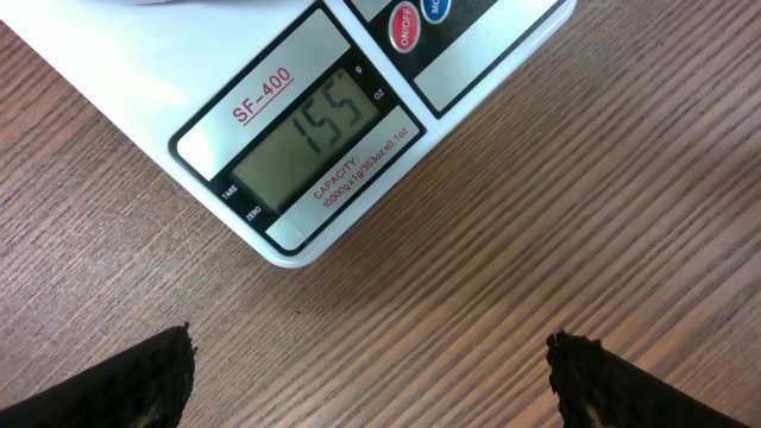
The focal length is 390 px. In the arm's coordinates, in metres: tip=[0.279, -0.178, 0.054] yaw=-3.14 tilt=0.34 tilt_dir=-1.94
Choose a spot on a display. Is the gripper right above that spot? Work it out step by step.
Display: at (313, 134)
Going straight down, the gripper lands at: (360, 272)
Gap right in the image ≈ -0.018 m
Gap up in the image ≈ 0.055 m
Image right, in the arm's axes = (cos(yaw), sin(yaw)) = (cos(-3.14), sin(-3.14)) = (-1.000, -0.002)
Image up, in the arm's axes = (-sin(yaw), cos(yaw)) = (0.002, -1.000)
Move = gap right × image right + gap up × image up = -0.018 × (-1.000, -0.002) + 0.055 × (0.002, -1.000) = (0.018, -0.055) m
New position = tip + move = (0.279, -0.178) + (0.018, -0.055) = (0.297, -0.233) m
Length of the move = √(0.018² + (-0.055)²) = 0.058 m
Lined up (within 0.02 m)? 0.058 ≥ 0.02, so no
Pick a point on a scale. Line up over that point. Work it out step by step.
Scale: at (287, 99)
Going straight down, the gripper lands at: (360, 272)
Gap right in the image ≈ -0.026 m
Gap up in the image ≈ 0.066 m
Image right, in the arm's axes = (cos(yaw), sin(yaw)) = (cos(-3.14), sin(-3.14)) = (-1.000, -0.002)
Image up, in the arm's axes = (-sin(yaw), cos(yaw)) = (0.002, -1.000)
Move = gap right × image right + gap up × image up = -0.026 × (-1.000, -0.002) + 0.066 × (0.002, -1.000) = (0.026, -0.066) m
New position = tip + move = (0.279, -0.178) + (0.026, -0.066) = (0.305, -0.244) m
Length of the move = √(0.026² + (-0.066)²) = 0.071 m
Lined up already (within 0.02 m)? 0.071 ≥ 0.02, so no
